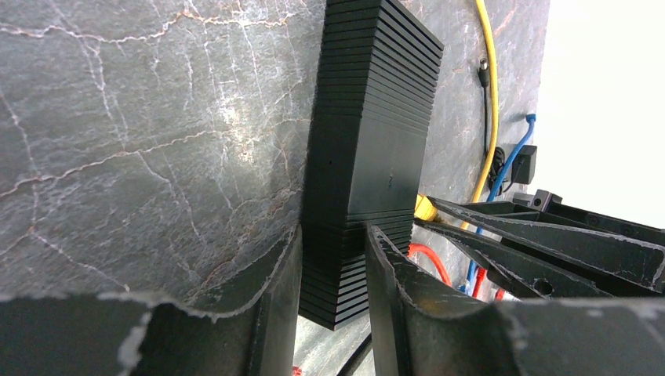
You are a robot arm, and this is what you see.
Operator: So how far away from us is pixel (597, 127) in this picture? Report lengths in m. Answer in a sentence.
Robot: Seen from the camera, pixel (597, 127) lies at a depth of 0.571 m.
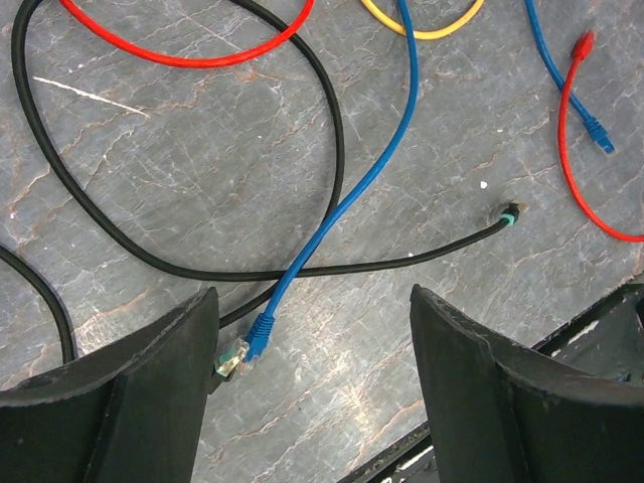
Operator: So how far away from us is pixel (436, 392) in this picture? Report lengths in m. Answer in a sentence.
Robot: Seen from the camera, pixel (436, 392) lies at a depth of 0.117 m.
